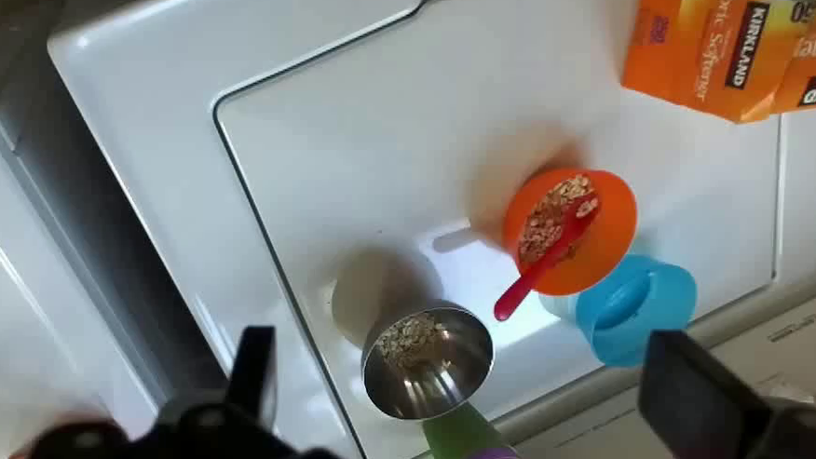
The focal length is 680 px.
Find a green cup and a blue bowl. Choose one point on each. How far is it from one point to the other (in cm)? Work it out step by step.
Green cup: at (457, 435), depth ≈ 67.8 cm
Blue bowl: at (648, 314), depth ≈ 69.0 cm
Difference across the image ≈ 22.9 cm
Depth difference = 69.0 - 67.8 = 1.2 cm
Straight-line distance = sqrt(difference across the image^2 + depth difference^2) = sqrt(22.9^2 + 1.2^2) = 22.9 cm
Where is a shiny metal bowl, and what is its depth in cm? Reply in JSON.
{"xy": [439, 388], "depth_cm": 65.0}
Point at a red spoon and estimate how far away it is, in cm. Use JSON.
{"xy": [546, 261], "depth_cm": 61.8}
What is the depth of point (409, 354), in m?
0.65
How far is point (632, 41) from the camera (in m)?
0.58
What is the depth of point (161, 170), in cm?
52.0
